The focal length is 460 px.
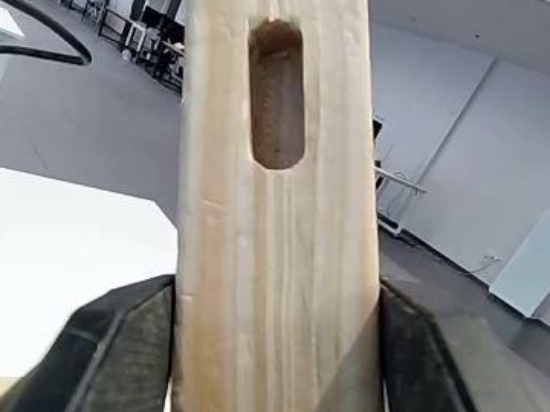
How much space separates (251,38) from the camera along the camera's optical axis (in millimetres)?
103

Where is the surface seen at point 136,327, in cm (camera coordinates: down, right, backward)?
(1.9, -2.2, -7.2)

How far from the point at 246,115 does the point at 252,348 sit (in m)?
0.05

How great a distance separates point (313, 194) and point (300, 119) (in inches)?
0.74

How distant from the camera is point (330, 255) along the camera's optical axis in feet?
0.29

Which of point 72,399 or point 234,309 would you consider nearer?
point 72,399

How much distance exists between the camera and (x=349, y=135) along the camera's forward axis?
0.10 metres

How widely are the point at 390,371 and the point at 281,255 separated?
0.03m

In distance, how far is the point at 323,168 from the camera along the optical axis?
94 mm

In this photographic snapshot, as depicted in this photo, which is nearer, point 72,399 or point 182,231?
point 72,399

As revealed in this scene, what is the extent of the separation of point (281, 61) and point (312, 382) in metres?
0.07

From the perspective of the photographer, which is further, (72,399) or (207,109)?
(207,109)

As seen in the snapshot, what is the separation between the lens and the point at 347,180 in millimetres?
93

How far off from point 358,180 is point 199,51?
0.04 m

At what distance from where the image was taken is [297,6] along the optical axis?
103mm

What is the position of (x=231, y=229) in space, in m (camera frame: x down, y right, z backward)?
(0.005, -0.008, -0.090)

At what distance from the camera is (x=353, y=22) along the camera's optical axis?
0.336 ft

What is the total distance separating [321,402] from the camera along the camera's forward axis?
0.08 m

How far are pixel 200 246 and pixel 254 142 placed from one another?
0.03 meters

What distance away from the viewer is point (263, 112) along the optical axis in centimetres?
10.2

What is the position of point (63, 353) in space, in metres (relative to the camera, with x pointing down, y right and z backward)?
(0.020, -0.029, -0.062)
